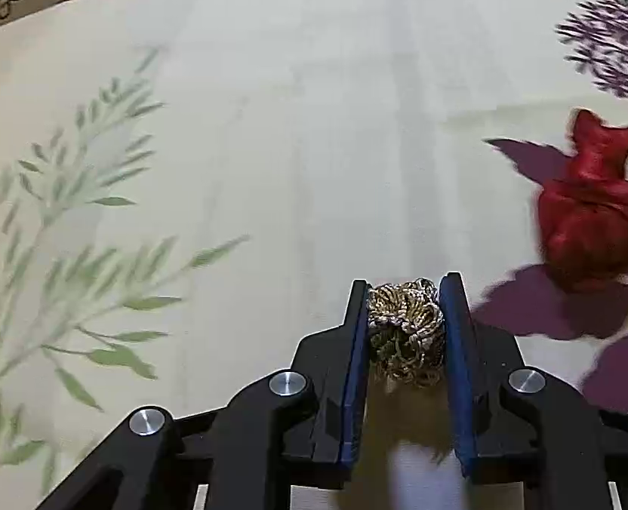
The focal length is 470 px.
From pixel x=356, y=230, how far is pixel x=611, y=508?
A. 12.1 centimetres
B. 7.0 centimetres
Answer: A
From pixel x=466, y=364, how far is pixel x=588, y=90?
A. 10.0 centimetres
B. 3.8 centimetres
C. 6.1 centimetres
D. 16.2 centimetres
Answer: D
From pixel x=115, y=80, how far is pixel x=165, y=400?
A. 4.6 centimetres
B. 18.0 centimetres
C. 9.1 centimetres
D. 35.4 centimetres
Answer: B
Which is nearer in depth, pixel x=466, y=364 or pixel x=165, y=400?
A. pixel x=165, y=400
B. pixel x=466, y=364
Answer: B
Pixel x=356, y=230 is how far from the camera?
A. 15.7 centimetres
B. 29.1 centimetres
Answer: A
What's the distance from my viewpoint to pixel x=239, y=374?
A. 30.0 centimetres
B. 13.7 centimetres
Answer: B
